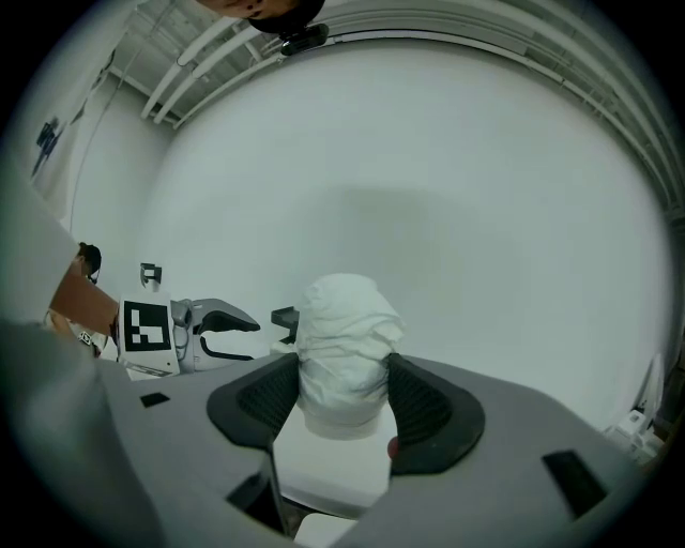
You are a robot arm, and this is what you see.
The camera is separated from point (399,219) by 34.1 cm.
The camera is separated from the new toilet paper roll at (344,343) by 9.8 cm.
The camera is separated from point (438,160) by 32.3 cm.
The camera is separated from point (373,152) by 36.5 cm.
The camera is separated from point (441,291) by 31.1 cm.
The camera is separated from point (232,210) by 47.9 cm.
